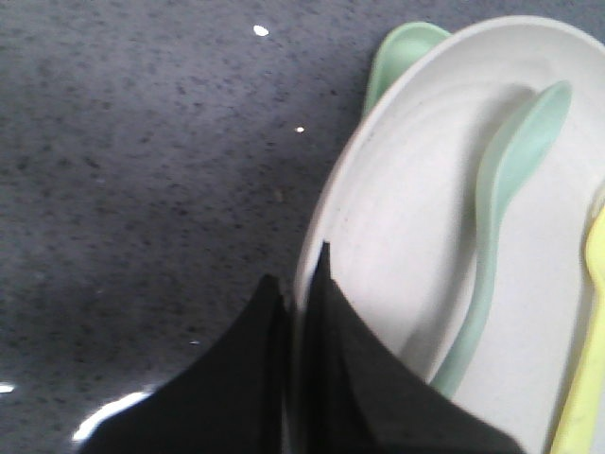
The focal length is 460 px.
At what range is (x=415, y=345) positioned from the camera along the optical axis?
0.539 feet

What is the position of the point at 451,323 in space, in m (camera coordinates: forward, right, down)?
(0.173, 0.055, 0.044)

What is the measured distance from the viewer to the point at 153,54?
20.8 cm

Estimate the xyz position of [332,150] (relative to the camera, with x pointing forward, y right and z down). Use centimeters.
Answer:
(24.2, 1.5, -2.9)

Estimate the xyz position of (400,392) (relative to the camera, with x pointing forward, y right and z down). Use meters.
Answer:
(0.070, 0.015, 0.028)

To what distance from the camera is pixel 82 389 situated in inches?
7.02

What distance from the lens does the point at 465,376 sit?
175 millimetres

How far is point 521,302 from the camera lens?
0.619ft

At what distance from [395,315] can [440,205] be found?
0.044m

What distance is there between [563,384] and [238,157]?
172 mm

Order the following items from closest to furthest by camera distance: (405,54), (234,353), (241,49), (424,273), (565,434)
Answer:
(234,353), (424,273), (565,434), (241,49), (405,54)

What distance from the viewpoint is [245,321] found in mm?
95

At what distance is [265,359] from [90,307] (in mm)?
128

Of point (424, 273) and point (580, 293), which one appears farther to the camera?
point (580, 293)

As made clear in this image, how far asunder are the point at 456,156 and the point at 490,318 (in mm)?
64

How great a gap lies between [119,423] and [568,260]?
198 mm

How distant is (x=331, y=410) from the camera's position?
2.77 inches

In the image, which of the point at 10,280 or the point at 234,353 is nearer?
the point at 234,353

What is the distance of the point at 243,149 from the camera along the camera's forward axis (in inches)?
8.69

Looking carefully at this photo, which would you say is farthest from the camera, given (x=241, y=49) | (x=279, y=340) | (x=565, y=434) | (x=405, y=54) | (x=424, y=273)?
(x=405, y=54)

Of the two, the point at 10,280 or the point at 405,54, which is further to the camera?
the point at 405,54

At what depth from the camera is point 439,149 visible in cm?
17.1

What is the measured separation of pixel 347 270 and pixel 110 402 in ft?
0.360
